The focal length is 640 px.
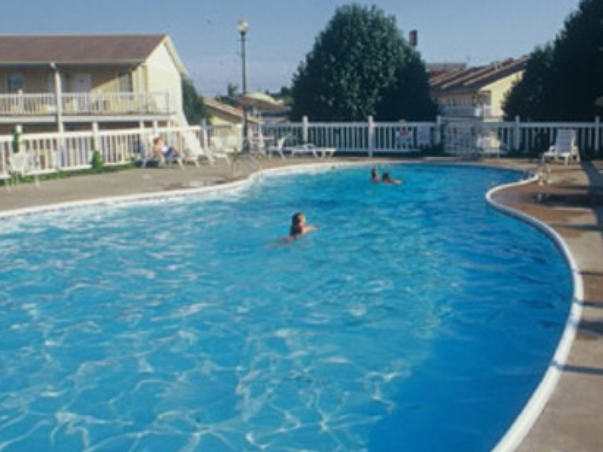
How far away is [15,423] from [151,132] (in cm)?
1696

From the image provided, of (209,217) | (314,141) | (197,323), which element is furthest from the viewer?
(314,141)

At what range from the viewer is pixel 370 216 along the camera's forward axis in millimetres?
13363

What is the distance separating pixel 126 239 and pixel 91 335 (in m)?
4.39

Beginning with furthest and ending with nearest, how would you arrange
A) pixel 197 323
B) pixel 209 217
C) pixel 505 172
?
pixel 505 172, pixel 209 217, pixel 197 323

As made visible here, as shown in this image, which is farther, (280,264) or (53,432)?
(280,264)

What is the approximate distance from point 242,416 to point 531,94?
23190mm

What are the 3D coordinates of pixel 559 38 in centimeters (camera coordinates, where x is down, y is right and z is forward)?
(-701, 964, 2265)

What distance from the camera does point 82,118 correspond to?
28.0 metres

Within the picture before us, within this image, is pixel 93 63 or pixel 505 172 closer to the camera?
pixel 505 172

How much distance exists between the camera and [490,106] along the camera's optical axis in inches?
1665

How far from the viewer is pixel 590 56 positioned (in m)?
21.3

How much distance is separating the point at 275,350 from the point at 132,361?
53.0 inches

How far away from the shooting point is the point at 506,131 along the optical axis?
22823mm

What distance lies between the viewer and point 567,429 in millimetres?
3271

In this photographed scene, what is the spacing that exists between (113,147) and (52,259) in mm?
11463

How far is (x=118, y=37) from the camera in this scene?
33.6m

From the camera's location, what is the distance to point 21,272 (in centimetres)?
957

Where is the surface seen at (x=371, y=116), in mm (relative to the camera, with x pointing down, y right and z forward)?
(-4488, 2895, 25857)

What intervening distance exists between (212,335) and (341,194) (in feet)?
32.2

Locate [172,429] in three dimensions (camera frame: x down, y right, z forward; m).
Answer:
(1.55, -0.97, 5.11)

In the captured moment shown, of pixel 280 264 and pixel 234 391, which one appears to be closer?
pixel 234 391

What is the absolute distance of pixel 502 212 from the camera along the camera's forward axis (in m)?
11.3
